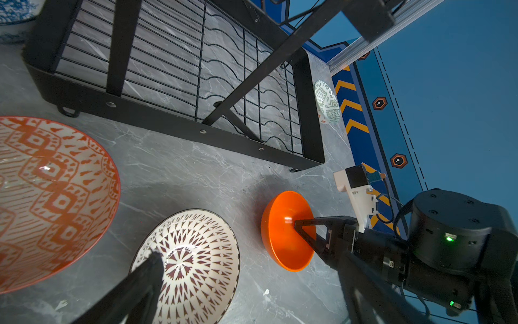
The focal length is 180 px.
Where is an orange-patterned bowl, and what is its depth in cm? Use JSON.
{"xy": [60, 182], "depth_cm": 17.9}
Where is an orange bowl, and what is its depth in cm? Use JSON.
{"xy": [288, 249], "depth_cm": 31.3}
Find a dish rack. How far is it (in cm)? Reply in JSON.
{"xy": [173, 68], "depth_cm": 29.1}
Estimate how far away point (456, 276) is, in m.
0.193
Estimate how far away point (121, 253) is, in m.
0.200
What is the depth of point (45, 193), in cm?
17.3
